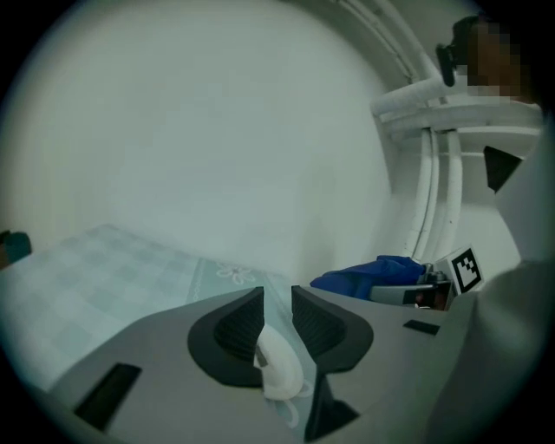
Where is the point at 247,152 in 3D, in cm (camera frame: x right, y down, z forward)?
(-11.3, -25.9, 44.1)

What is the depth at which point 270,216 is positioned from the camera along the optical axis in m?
0.519

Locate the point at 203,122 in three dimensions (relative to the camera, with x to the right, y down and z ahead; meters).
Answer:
(-0.267, -0.356, 0.361)

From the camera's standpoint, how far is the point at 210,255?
17.64 inches

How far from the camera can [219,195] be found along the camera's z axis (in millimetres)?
434

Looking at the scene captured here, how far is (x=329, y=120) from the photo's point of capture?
0.542 meters

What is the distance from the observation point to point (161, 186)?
347 millimetres

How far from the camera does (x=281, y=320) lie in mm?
305

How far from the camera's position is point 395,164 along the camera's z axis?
2.787ft

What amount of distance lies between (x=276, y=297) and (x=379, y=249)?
3.261 ft

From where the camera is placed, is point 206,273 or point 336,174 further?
point 336,174

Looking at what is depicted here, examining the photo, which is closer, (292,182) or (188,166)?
(188,166)

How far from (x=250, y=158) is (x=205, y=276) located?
1.393 feet

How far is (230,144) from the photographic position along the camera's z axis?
0.413m

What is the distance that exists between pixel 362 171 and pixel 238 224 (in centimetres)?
75.8

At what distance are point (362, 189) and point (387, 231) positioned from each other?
0.541m

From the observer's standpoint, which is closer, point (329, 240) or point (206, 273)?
point (206, 273)
